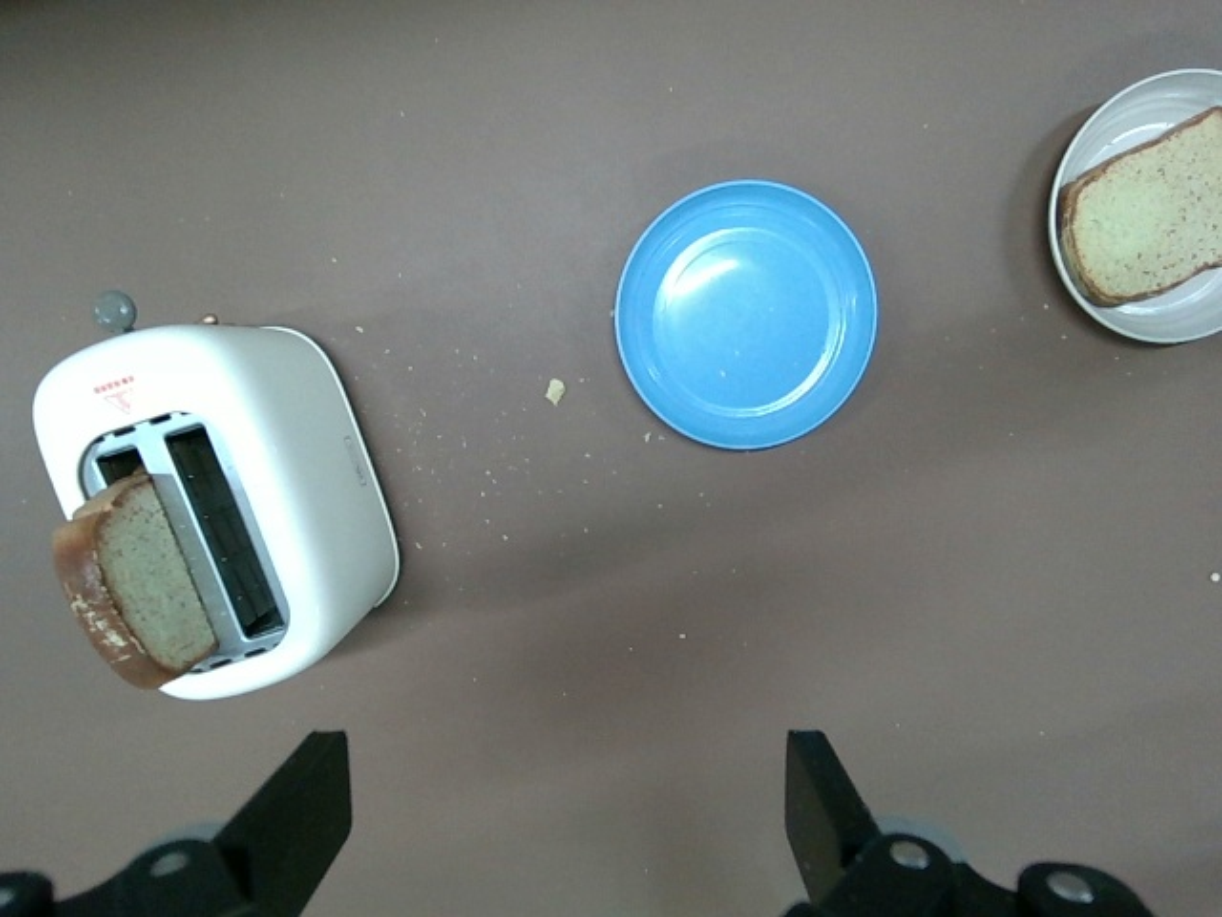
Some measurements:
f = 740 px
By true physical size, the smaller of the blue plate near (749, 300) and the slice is the slice.
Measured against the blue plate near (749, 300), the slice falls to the left in the image.
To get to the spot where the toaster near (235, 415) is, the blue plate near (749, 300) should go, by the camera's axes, 31.9 centimetres to the left, 9.8 centimetres down and 14.9 centimetres back.
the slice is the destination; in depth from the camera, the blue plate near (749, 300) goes closer
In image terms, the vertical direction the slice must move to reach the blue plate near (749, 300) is up.
